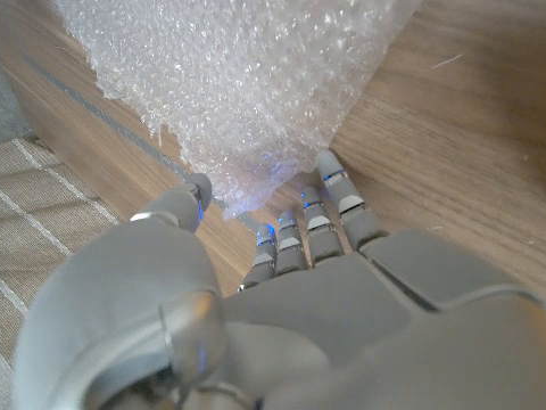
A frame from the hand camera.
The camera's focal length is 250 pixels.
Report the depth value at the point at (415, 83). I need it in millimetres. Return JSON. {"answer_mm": 140}
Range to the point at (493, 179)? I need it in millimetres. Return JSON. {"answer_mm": 140}
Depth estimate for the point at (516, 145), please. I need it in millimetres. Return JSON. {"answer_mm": 128}
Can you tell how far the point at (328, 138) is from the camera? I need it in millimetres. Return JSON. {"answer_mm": 167}
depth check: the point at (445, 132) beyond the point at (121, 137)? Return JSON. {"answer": false}
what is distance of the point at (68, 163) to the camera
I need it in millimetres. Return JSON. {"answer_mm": 648}
